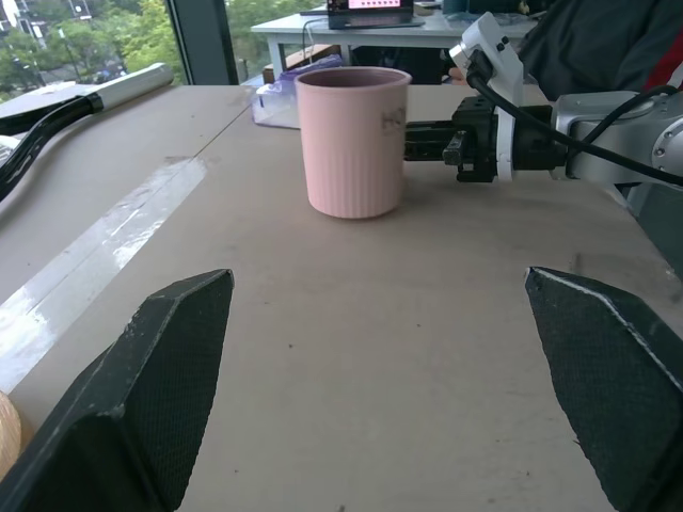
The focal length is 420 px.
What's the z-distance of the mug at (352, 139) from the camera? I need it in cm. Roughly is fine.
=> 28 centimeters.
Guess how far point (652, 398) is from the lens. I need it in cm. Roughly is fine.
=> 6 centimeters.
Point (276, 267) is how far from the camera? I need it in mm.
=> 279 millimeters.
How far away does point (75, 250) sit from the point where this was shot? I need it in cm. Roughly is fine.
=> 30 centimeters.
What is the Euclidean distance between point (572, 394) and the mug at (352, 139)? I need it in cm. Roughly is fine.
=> 23 centimeters.
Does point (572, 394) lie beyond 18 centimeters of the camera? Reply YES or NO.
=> NO.
